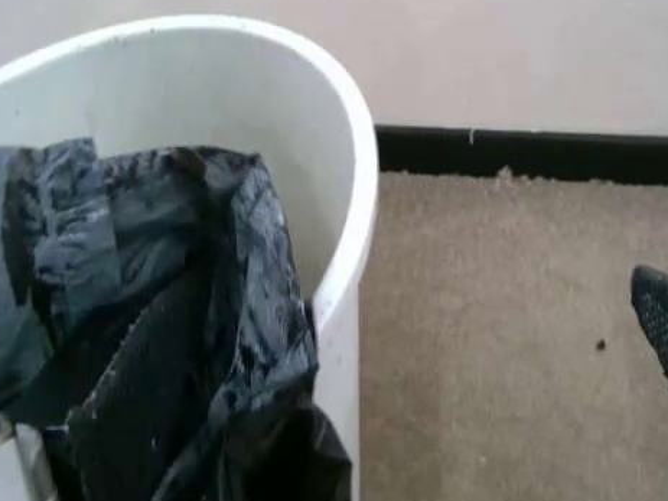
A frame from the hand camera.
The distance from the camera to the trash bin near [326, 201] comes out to 30.9 centimeters.
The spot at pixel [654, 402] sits 41.8 centimeters from the camera.
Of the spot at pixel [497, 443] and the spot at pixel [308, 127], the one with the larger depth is the spot at pixel [497, 443].
